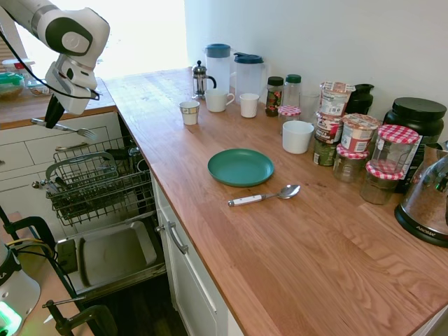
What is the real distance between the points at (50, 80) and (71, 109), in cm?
15.9
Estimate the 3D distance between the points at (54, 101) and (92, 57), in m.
0.175
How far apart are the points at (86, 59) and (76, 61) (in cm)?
2.5
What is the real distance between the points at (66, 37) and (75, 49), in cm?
3.6
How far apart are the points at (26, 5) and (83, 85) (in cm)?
19.8
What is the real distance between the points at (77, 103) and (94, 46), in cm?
15.7
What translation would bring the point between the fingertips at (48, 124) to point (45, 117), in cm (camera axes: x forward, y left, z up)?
-1.0, 0.2, 1.9
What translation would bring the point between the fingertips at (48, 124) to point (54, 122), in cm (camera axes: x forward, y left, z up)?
-0.7, -2.3, 0.7
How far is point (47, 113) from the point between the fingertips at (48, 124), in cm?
3.5
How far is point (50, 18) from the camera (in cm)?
60.6
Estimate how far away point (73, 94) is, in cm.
70.7
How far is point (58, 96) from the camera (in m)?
0.755
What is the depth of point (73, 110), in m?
0.727
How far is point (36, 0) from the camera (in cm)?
62.4
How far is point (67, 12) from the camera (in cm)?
63.6
